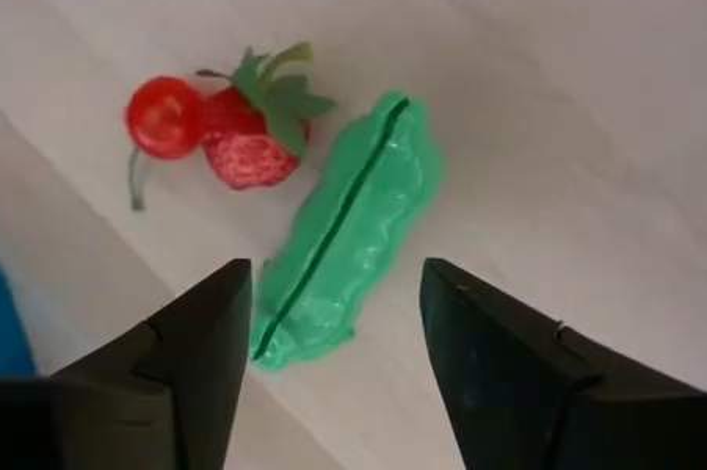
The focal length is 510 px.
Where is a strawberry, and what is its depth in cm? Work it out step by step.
Pixel: (259, 115)
Endpoints: (203, 124), (331, 109)
Span in the image = sqrt((331 - 203)^2 + (124 - 109)^2) = 129 px
Real span: about 3.6 cm
Depth = focal length * real span / span in the image = 510 * 3.6 / 129 = 14.2 cm
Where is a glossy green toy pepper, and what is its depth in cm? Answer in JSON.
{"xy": [373, 193], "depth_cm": 12.1}
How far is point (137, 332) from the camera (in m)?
0.07
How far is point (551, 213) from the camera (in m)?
0.14
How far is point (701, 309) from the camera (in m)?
0.13
